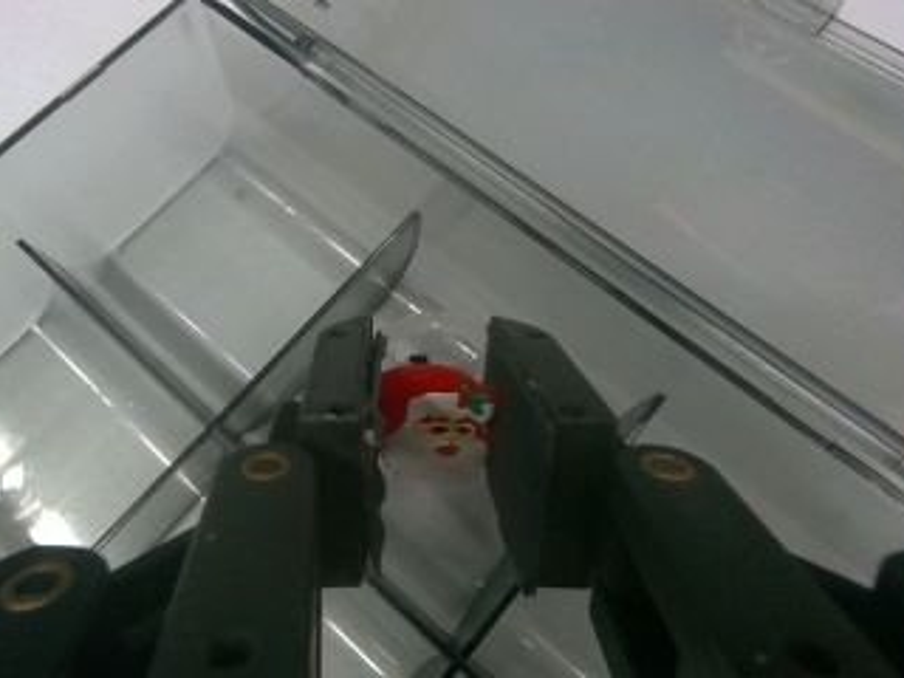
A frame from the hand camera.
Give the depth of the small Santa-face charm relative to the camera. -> 7.8 cm, roughly.
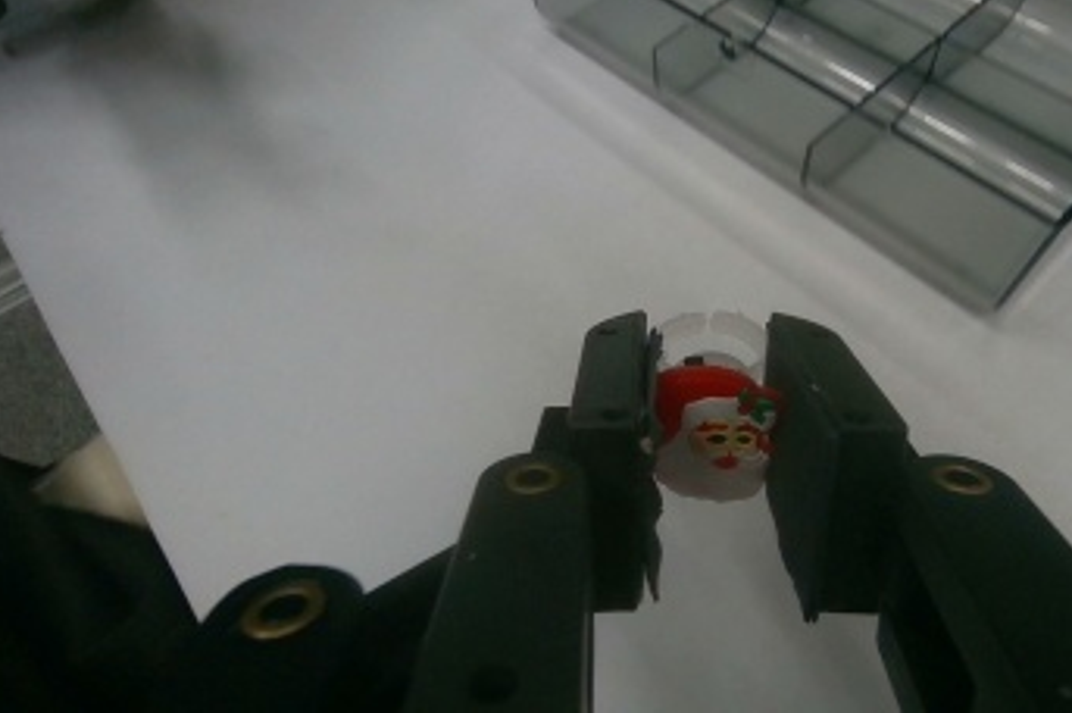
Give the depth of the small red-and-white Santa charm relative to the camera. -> 8.6 cm, roughly.
